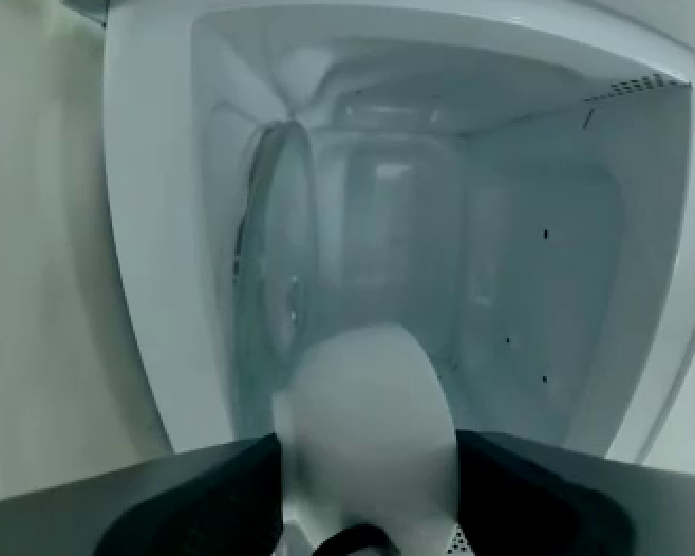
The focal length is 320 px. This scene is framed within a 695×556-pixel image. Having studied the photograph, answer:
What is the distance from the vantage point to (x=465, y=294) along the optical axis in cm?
35.2

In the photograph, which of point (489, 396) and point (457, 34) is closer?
point (457, 34)

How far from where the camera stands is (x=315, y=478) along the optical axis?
0.08m

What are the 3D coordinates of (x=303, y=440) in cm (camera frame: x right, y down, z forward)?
(-1.3, 4.5, 8.4)

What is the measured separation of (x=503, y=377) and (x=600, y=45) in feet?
0.92

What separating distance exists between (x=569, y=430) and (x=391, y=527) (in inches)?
5.87

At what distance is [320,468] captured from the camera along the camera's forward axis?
0.08 metres

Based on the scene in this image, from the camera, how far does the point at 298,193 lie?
8.31 inches

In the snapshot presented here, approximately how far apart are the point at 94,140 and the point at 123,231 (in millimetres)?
37

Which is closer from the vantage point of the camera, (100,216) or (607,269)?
(100,216)

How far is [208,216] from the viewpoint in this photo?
9.3 cm

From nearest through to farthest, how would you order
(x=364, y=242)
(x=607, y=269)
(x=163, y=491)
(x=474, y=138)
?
(x=163, y=491) → (x=607, y=269) → (x=474, y=138) → (x=364, y=242)

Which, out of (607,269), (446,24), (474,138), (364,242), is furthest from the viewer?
(364,242)

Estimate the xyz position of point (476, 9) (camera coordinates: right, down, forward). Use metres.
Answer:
(0.034, -0.073, 0.067)

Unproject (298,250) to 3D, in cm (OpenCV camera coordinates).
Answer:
(-3.6, -2.0, 23.2)

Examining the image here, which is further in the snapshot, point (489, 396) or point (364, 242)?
point (364, 242)

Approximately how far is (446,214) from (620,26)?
11.42 inches

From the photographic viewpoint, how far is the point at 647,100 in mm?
90

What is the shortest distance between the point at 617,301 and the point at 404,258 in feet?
0.85

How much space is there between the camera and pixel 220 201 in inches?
4.05

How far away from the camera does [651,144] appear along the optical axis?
9.4cm

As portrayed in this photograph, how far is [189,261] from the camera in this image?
90 mm

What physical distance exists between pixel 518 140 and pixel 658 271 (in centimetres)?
16.0
